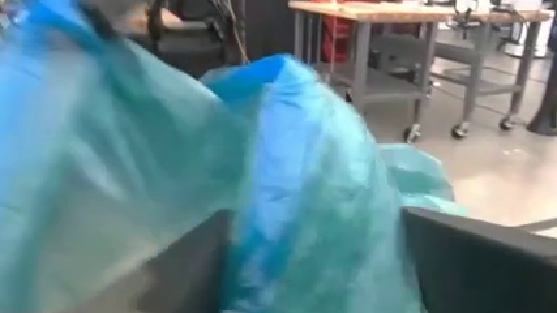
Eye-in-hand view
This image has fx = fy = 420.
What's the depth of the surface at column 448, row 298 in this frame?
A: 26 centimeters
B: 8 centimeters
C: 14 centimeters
B
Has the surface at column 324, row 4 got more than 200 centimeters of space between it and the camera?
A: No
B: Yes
B
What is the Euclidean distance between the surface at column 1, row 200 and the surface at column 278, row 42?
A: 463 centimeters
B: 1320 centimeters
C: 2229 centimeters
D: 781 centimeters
A
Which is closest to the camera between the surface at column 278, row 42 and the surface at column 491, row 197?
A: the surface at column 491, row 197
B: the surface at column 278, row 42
A
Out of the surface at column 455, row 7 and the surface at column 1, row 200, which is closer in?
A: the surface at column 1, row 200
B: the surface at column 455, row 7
A
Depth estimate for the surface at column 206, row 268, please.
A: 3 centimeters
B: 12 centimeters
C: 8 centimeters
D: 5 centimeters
C
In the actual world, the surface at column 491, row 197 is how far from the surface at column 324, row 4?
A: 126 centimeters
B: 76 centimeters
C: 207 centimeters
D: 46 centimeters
C
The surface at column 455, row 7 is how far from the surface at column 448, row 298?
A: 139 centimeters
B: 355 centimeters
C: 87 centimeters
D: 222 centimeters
B
